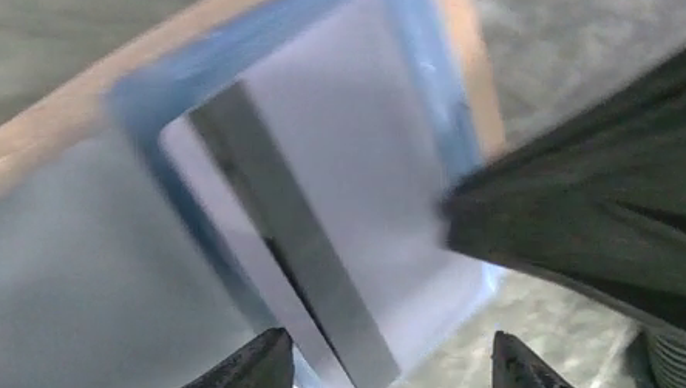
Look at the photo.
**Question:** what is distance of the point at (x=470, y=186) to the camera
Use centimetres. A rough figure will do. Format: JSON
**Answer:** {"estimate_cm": 15}

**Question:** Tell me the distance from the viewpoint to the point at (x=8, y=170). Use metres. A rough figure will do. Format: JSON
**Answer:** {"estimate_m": 0.13}

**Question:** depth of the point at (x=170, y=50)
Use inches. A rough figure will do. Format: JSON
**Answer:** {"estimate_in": 5}

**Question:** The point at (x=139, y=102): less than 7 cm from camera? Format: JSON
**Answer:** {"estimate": false}

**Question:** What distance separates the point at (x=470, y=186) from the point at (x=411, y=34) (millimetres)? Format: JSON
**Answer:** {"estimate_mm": 36}

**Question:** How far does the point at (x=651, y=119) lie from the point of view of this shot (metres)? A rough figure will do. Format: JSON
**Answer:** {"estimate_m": 0.13}

